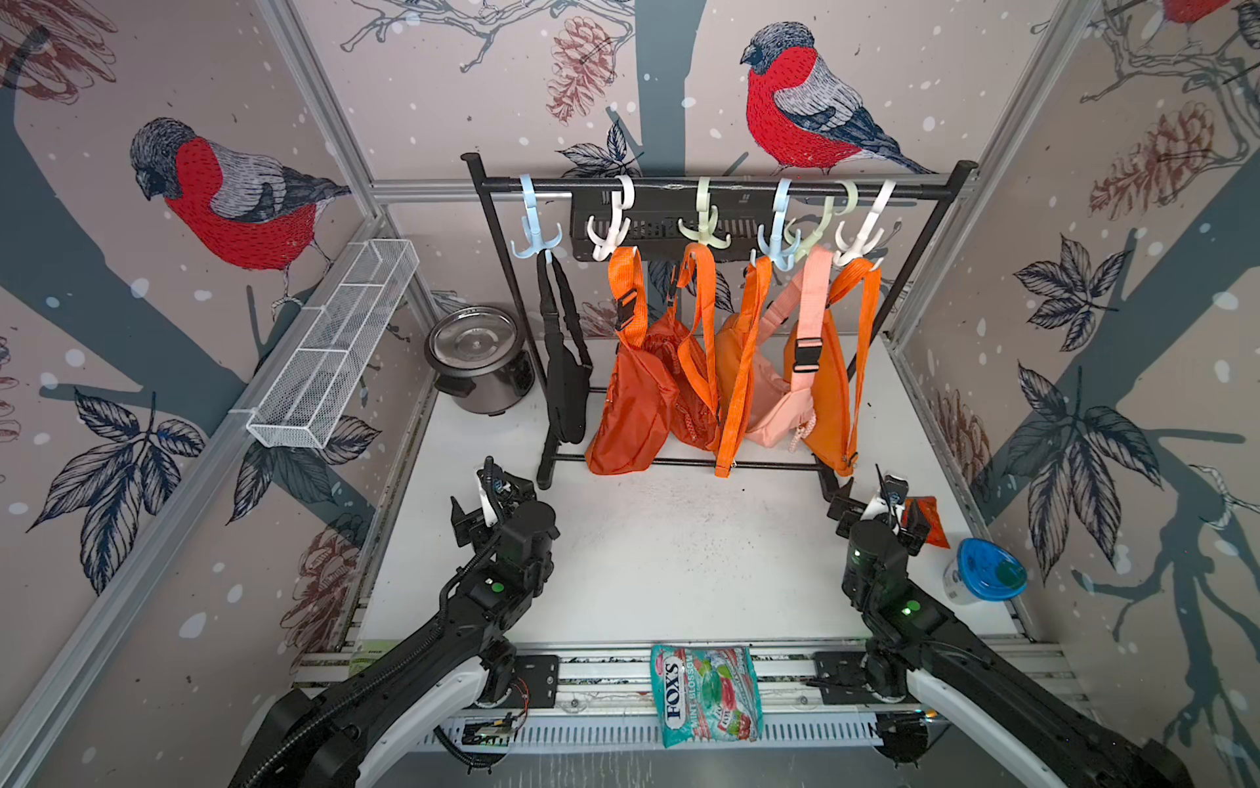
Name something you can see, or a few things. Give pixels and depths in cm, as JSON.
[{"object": "pink sling bag", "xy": [783, 415], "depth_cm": 85.9}, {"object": "bright orange sling bag", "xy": [833, 428], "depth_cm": 89.9}, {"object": "steel rice cooker", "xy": [482, 345], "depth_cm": 102.2}]
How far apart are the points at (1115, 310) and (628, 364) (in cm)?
69.0
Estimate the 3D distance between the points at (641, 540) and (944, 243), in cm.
89.6
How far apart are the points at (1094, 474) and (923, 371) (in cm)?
49.9
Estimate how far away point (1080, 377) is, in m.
0.705
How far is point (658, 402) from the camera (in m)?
0.856
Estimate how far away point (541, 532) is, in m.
0.622
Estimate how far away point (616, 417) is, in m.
0.880
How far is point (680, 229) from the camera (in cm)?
72.9
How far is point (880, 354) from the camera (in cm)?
120.5
